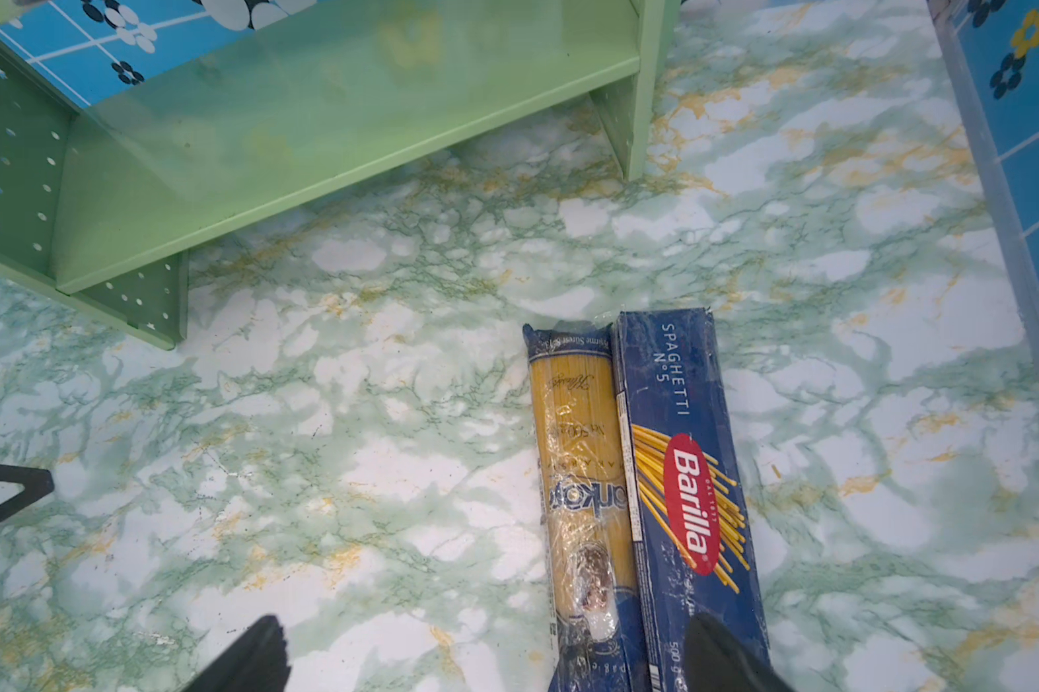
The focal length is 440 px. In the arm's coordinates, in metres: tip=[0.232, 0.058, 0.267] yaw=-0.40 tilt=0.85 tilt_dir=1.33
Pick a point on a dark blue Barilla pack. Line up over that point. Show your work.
Dark blue Barilla pack: at (691, 532)
Going straight down, the gripper lands at: (535, 595)
Error right in the picture ≈ 0.102 m
Error up in the picture ≈ 0.037 m
Picture right, in the arm's axes = (cos(yaw), sin(yaw)) = (cos(-0.40), sin(-0.40)) = (0.921, -0.389)
Picture up, in the arm's axes = (-sin(yaw), cos(yaw)) = (0.389, 0.921)
Move = error right · picture right + error up · picture up = 0.102 · (0.921, -0.389) + 0.037 · (0.389, 0.921) = (0.108, -0.006) m
Target = tip + move = (0.232, 0.058) + (0.108, -0.006) = (0.340, 0.052) m
Length of the move = √(0.108² + (-0.006)²) = 0.108 m
Lined up before moving (within 0.02 m)? 0.108 ≥ 0.02, so no
